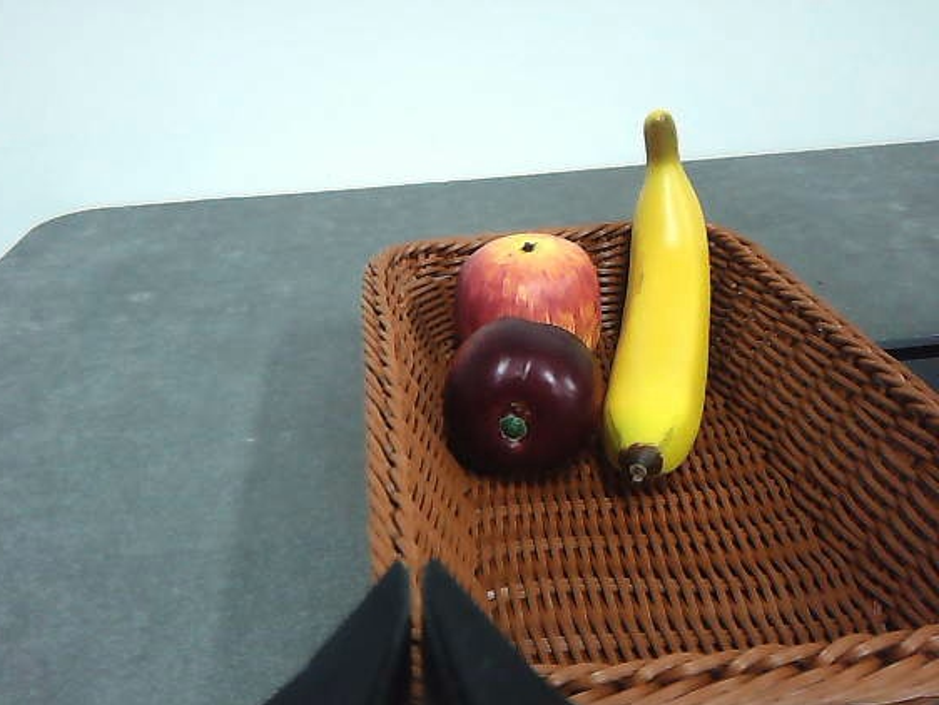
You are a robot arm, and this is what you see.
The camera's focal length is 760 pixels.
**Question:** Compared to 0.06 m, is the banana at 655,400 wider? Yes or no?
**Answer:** No

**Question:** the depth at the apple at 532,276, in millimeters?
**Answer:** Around 332 mm

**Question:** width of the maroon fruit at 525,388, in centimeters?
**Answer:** Around 6.2 cm

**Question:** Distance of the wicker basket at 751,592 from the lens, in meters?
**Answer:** Around 0.261 m

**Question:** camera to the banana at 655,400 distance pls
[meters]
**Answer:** Around 0.291 m

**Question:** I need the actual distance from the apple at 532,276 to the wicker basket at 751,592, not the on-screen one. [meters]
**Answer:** Around 0.154 m

